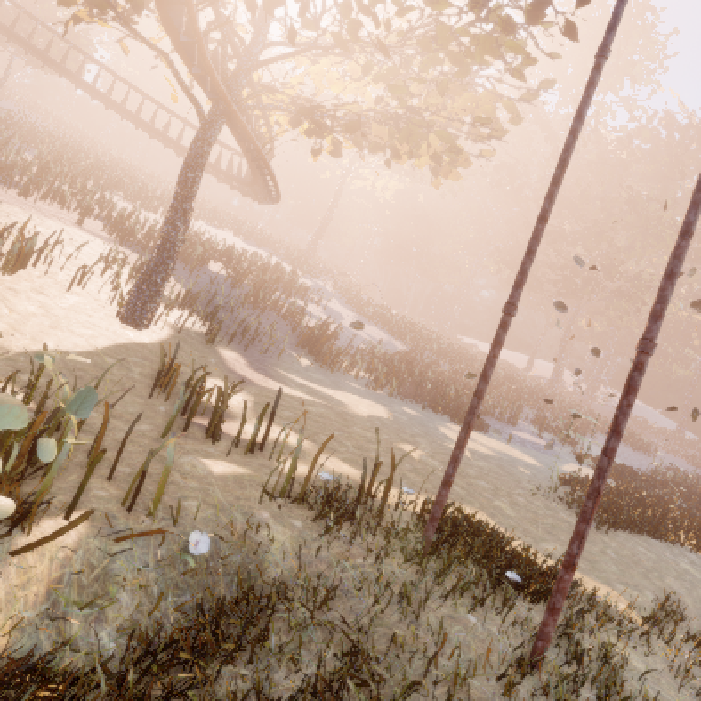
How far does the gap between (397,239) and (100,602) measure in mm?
54740

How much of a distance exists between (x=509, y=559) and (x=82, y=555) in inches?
234

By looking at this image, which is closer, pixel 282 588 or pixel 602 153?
pixel 282 588

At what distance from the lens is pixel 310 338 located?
23253mm

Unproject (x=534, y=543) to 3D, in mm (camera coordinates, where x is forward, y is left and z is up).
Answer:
(11230, -3663, -3728)

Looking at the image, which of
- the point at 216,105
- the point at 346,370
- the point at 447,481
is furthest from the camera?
the point at 346,370

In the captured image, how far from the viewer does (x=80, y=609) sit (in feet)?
18.9

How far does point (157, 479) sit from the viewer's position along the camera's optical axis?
8.09 metres

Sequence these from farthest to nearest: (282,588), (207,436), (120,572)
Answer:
(207,436), (282,588), (120,572)

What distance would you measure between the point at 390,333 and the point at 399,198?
4253 cm

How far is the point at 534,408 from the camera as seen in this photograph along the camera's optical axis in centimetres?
4112

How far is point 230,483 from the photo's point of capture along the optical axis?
28.8ft

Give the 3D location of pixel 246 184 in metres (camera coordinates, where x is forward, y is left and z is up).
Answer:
(29.45, 5.24, 8.73)

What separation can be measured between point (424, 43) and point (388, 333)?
84.2ft

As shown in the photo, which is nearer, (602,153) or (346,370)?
(346,370)

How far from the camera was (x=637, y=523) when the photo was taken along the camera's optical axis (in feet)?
49.8

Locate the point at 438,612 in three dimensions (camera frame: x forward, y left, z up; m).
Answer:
(6.91, -1.08, -3.03)

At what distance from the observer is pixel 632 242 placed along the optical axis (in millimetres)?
47506

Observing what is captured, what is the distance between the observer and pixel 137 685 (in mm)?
5807

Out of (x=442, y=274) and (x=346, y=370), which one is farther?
(x=442, y=274)

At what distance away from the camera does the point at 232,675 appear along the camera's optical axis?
5986mm

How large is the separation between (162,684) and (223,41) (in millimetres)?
14213

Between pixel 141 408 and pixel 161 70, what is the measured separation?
70.7 m
